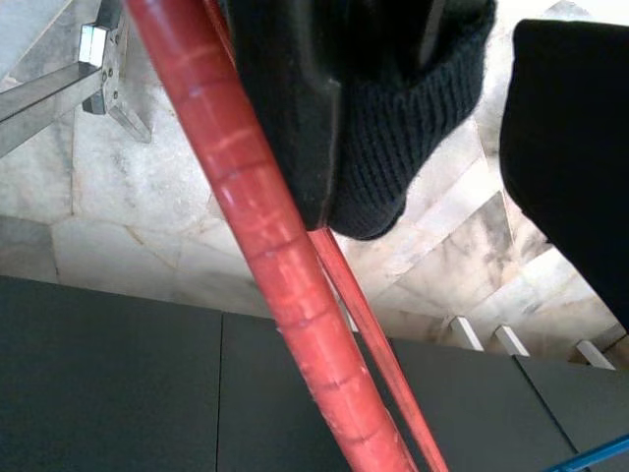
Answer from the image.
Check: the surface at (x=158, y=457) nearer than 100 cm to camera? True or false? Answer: True.
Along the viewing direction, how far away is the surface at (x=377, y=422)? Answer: About 6.9 cm.
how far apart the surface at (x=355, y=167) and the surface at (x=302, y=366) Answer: About 3.3 cm.
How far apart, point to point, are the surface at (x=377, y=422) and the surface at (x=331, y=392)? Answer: About 1.1 cm.
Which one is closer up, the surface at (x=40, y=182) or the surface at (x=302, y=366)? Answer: The surface at (x=302, y=366).
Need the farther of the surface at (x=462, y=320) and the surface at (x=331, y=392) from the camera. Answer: The surface at (x=462, y=320).
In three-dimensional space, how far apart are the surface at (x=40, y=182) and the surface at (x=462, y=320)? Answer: About 106.0 cm.
